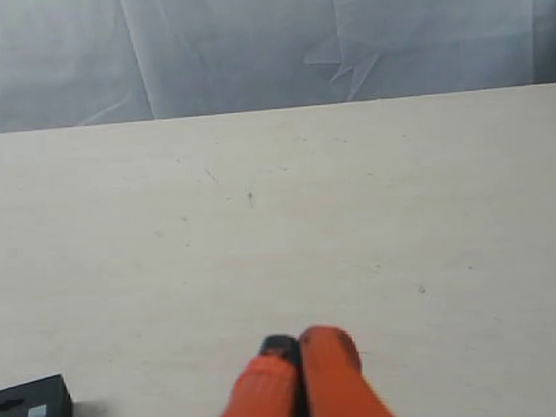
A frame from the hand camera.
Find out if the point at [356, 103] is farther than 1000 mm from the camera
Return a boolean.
false

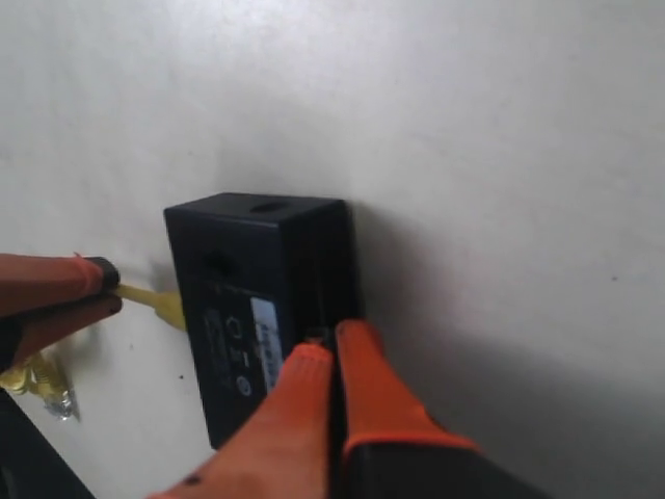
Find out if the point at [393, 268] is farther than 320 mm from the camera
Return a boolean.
false

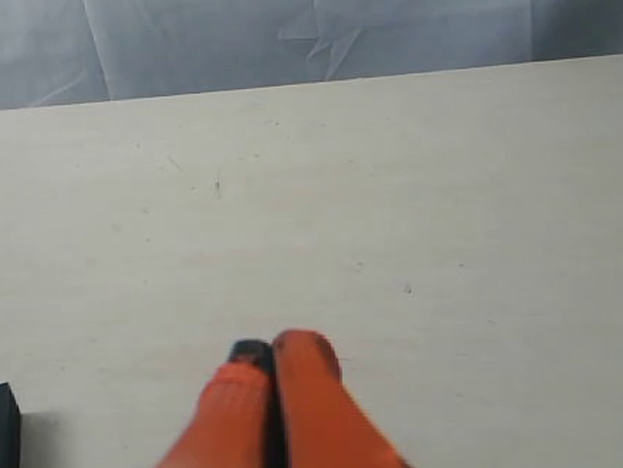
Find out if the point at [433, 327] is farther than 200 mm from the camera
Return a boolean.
true

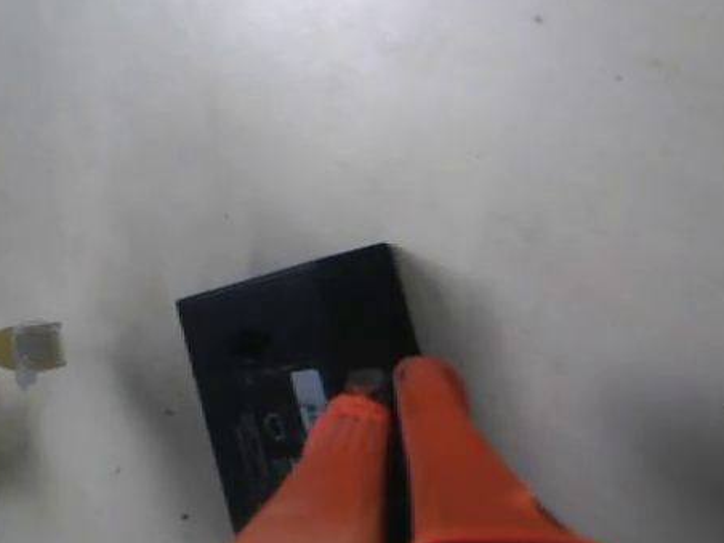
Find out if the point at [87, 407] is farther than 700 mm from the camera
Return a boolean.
false

